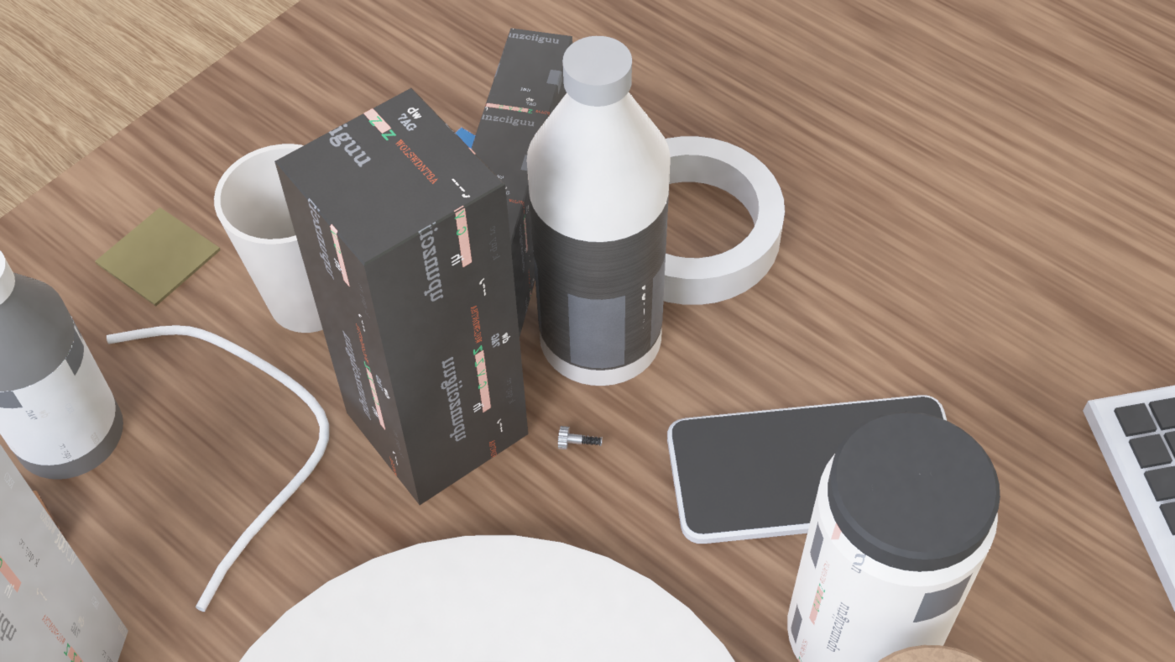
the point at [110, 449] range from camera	754 millimetres
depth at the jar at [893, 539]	555 millimetres
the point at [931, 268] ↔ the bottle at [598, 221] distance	246 millimetres
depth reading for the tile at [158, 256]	828 millimetres
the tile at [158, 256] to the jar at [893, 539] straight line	471 millimetres
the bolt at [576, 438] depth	748 millimetres
